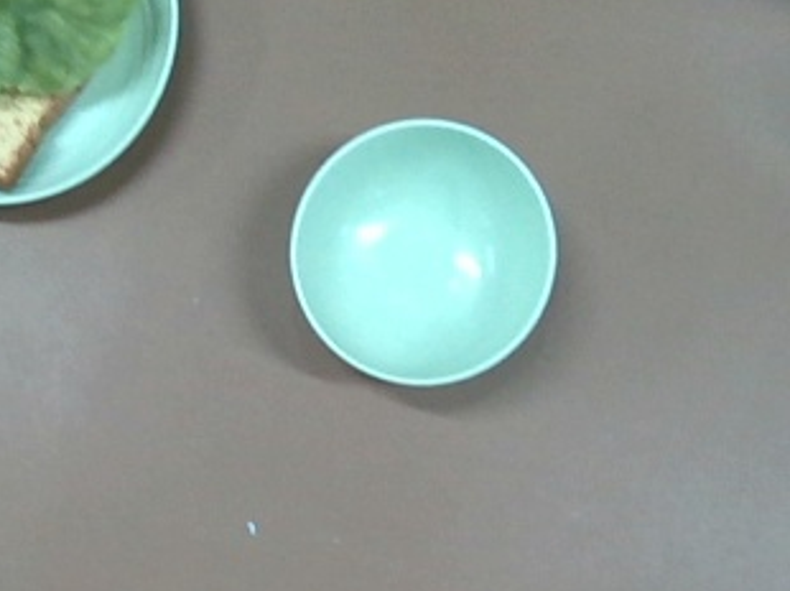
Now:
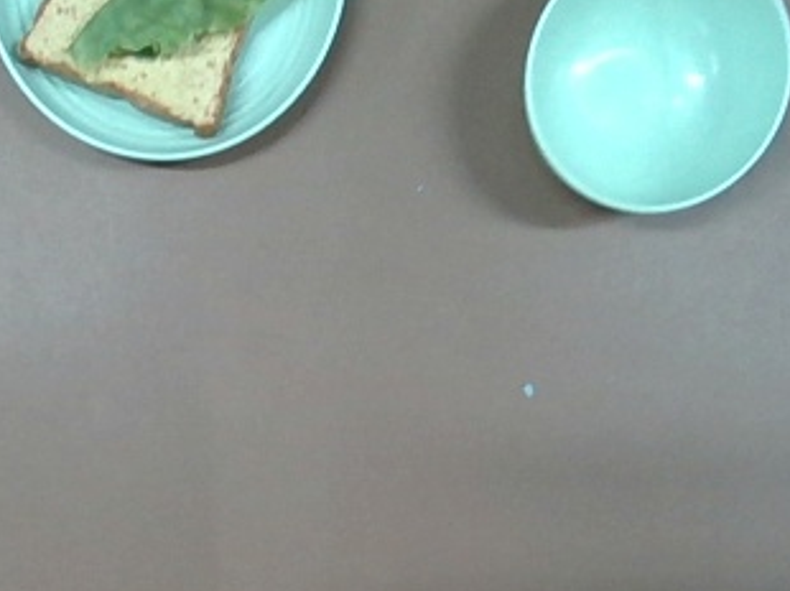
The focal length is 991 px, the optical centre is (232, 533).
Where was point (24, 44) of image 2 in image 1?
out of view
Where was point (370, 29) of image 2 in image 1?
[187, 138]
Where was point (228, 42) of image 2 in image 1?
[40, 106]
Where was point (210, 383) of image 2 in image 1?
out of view
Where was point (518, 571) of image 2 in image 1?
out of view
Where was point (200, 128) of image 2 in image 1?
out of view
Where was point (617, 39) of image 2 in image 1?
[410, 214]
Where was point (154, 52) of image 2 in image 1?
out of view
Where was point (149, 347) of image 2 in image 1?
out of view
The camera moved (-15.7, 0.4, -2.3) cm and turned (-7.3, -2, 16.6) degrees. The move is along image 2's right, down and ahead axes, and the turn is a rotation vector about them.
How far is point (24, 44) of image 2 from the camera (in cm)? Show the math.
Same point in image 1: out of view, so can't triangulate
Estimated depth ≈ 53.5 cm
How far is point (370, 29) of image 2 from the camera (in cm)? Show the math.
Same point in image 1: (187, 138)
Lens distortion: small
Without the rotation = (187, 138) rotated by (7.3, 2, -16.6) degrees = (83, 13)
Disparity in x = 83 - 370 = -287 px
Pixels from centre = 83 - 232 = -149 px
Depth = (focal length · move right - pixels from centre · move ahead) / disparity = (991 · (-15.7) - (-149) · (-2.3)) / (-287) = (-15558.7 - 342.7) / (-287) = -15901.4 / (-287) = 55.4 cm
